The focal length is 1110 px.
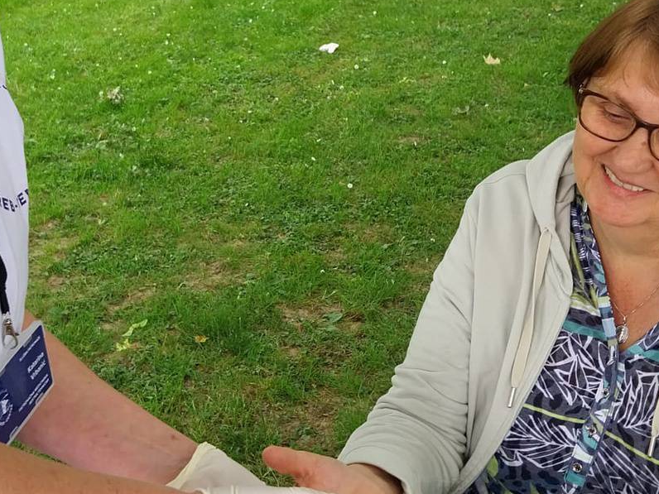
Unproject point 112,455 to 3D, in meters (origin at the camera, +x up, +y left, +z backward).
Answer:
(-0.30, 0.32, -1.65)

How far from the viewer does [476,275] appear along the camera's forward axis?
206cm

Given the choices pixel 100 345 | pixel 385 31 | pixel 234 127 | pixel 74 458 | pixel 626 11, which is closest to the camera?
pixel 74 458

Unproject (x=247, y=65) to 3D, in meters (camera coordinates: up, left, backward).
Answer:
(1.12, 0.50, -6.80)

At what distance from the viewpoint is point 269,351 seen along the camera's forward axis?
12.9 ft

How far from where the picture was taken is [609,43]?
6.53 feet

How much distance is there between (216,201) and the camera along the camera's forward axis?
16.5ft

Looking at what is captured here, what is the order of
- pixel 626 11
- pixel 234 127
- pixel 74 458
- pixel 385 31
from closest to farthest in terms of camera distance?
pixel 74 458, pixel 626 11, pixel 234 127, pixel 385 31

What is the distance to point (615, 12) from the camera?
2.04 meters

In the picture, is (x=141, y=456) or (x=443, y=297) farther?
(x=443, y=297)

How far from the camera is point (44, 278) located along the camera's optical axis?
4.40 metres

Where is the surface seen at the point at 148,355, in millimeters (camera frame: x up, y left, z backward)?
(-373, 629, -3891)

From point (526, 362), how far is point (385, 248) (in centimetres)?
258

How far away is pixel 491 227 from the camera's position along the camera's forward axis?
81.5 inches

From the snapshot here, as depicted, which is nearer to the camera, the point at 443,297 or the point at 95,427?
the point at 95,427

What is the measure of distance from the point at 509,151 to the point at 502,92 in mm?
877

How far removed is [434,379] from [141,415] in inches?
23.8

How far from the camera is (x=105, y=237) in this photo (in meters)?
4.71

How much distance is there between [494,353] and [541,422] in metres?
0.14

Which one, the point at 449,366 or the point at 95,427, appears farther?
the point at 449,366

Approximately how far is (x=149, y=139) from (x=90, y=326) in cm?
183

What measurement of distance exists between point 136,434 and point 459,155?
3.88 m

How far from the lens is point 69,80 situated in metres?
6.52
